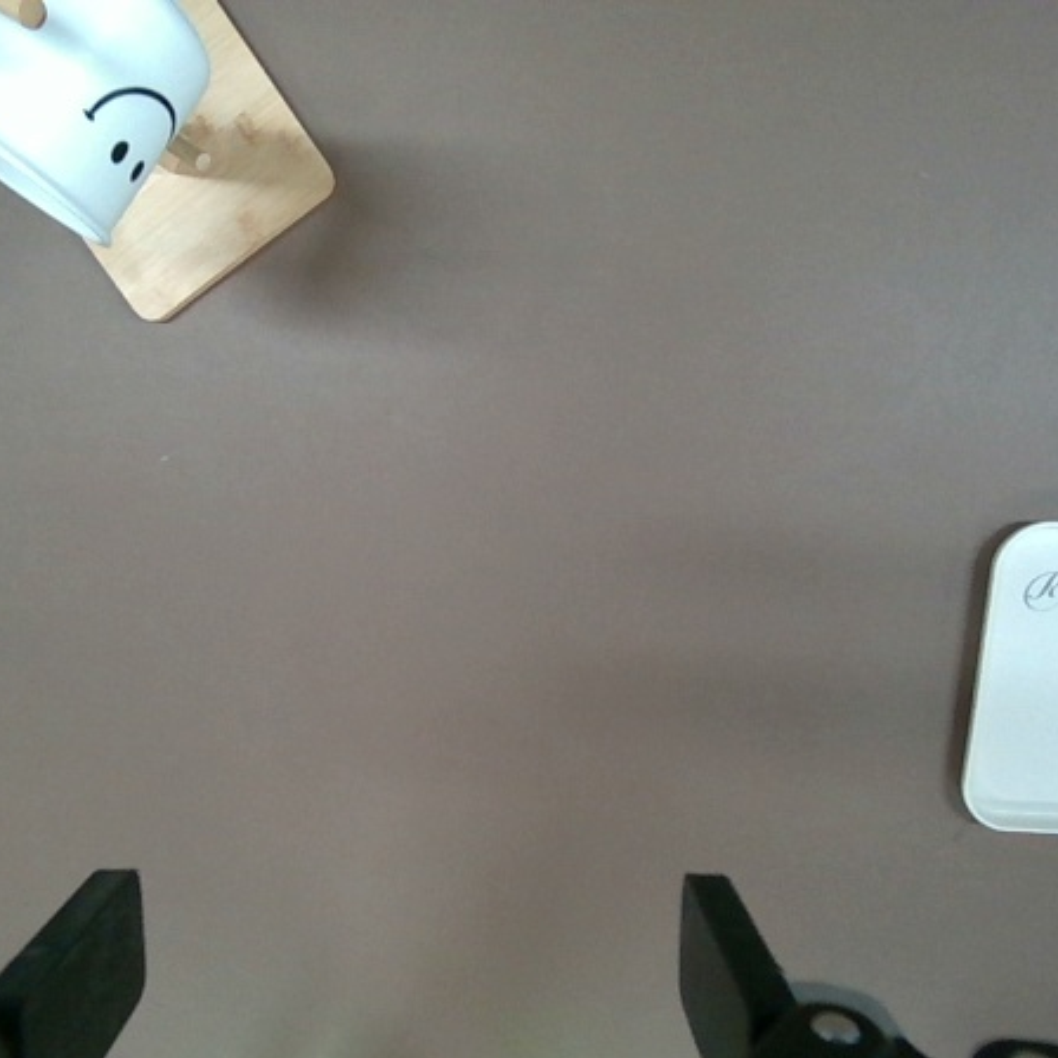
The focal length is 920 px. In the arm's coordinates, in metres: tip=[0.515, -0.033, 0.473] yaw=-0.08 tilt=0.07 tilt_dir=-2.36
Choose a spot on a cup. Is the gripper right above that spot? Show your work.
Cup: at (64, 98)
Going straight down, the gripper lands at: (489, 566)
Offset right in the image ≈ -0.139 m
Offset up in the image ≈ 0.211 m
Image right, in the arm's axes = (cos(yaw), sin(yaw)) = (cos(-0.08), sin(-0.08)) = (0.997, -0.080)
Image up, in the arm's axes = (-sin(yaw), cos(yaw)) = (0.080, 0.997)
Move = offset right × image right + offset up × image up = -0.139 × (0.997, -0.080) + 0.211 × (0.080, 0.997) = (-0.122, 0.221) m
Target = tip + move = (0.515, -0.033) + (-0.122, 0.221) = (0.393, 0.188) m
Distance to move = √((-0.122)² + 0.221²) = 0.252 m
Lined up (within 0.02 m)? 0.252 ≥ 0.02, so no
